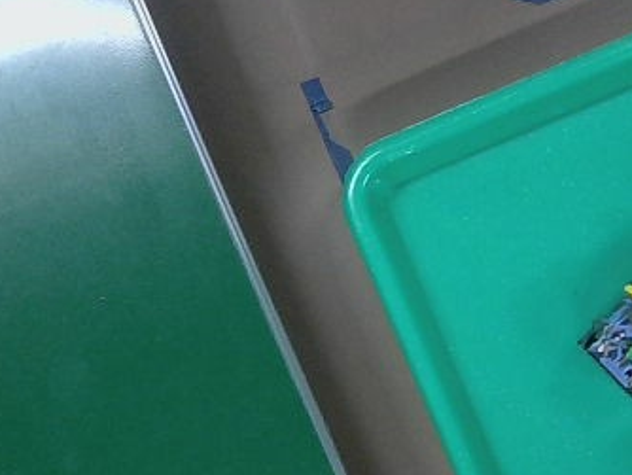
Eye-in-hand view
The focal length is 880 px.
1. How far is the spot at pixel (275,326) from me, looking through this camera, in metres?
0.377 metres
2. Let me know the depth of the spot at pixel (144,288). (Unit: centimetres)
37.9 centimetres
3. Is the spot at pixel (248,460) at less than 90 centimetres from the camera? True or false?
true
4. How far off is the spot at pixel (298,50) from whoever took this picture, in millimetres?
442 millimetres
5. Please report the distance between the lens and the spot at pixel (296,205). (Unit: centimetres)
44.3 centimetres
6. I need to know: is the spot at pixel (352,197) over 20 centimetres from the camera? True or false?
true
